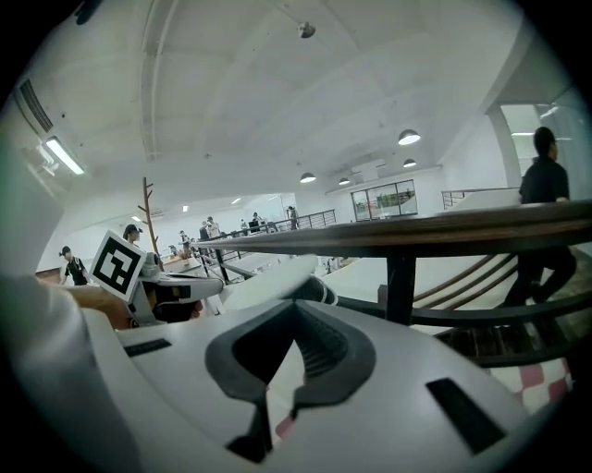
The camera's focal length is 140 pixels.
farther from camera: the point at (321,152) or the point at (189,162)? The point at (321,152) sits farther back.
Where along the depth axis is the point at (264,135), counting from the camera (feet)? Estimated at 10.3 ft.
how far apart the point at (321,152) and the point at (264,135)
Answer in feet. 6.8 ft or so.
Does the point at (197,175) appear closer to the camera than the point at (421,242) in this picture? no
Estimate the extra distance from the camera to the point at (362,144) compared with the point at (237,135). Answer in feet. Estimated 3.3 ft.
